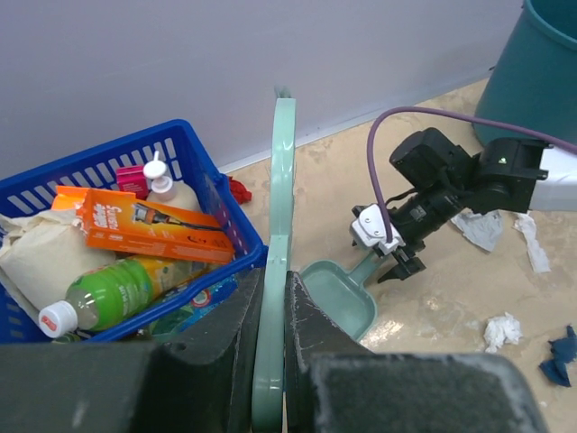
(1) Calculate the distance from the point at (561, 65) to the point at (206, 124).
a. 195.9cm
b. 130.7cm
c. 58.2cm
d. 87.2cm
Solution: c
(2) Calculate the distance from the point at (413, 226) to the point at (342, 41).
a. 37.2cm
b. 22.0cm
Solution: a
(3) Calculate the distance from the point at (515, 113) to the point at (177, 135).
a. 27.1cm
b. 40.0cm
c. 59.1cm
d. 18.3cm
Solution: c
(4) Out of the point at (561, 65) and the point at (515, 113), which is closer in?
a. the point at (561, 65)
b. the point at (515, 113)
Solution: a
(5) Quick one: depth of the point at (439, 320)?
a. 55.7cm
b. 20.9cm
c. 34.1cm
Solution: a
